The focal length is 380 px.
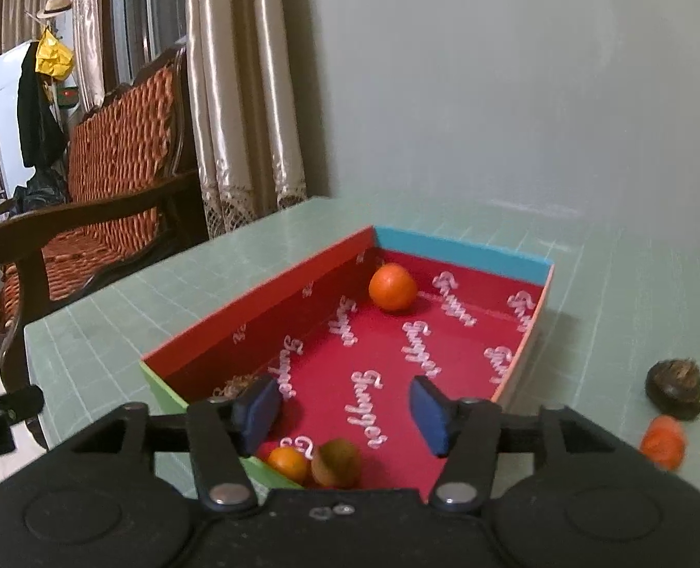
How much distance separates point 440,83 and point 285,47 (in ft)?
0.957

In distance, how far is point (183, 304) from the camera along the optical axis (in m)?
0.358

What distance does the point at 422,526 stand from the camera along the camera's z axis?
49mm

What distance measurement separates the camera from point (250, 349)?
0.828 ft

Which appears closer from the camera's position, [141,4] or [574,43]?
[574,43]

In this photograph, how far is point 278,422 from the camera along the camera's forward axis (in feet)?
0.709

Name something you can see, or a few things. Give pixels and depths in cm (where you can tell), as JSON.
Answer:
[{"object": "orange", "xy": [393, 287], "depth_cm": 29.9}, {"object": "dark brown fruit", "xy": [674, 389]}, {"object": "green checked table", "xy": [612, 273], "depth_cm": 34.8}, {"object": "shallow box", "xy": [251, 304], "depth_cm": 24.8}]

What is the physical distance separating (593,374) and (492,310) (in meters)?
0.103

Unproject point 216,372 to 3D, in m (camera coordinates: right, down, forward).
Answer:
(-0.084, 0.056, 0.229)

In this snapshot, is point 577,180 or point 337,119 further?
point 337,119

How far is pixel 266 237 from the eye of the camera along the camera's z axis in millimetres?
508

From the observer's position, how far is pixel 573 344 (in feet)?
0.846

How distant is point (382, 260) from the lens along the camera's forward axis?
349mm

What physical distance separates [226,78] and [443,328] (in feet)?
1.905

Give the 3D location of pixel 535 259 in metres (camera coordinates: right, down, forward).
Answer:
(0.137, -0.019, 0.262)

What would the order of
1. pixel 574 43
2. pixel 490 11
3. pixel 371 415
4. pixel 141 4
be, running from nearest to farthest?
1. pixel 371 415
2. pixel 574 43
3. pixel 490 11
4. pixel 141 4

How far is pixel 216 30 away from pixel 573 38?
22.47 inches

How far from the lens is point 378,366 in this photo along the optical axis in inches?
10.12
